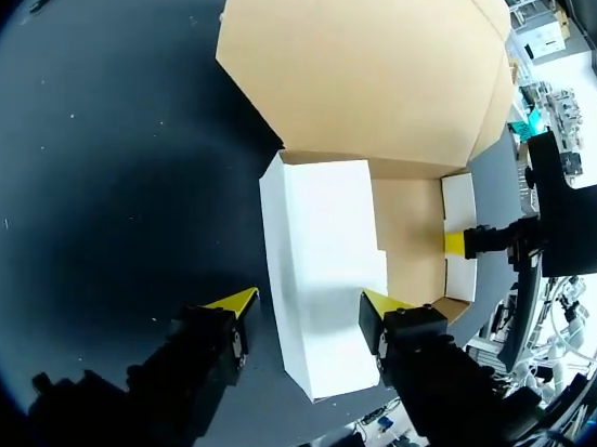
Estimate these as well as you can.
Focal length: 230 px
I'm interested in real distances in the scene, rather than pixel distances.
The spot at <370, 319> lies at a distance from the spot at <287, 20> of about 5.0 in.
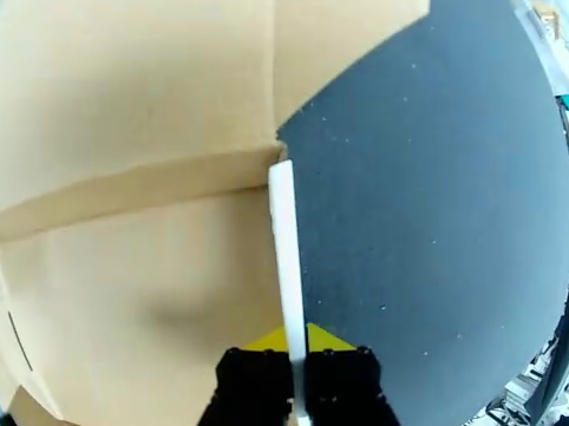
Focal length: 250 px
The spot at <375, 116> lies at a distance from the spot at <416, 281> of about 3.5 in.
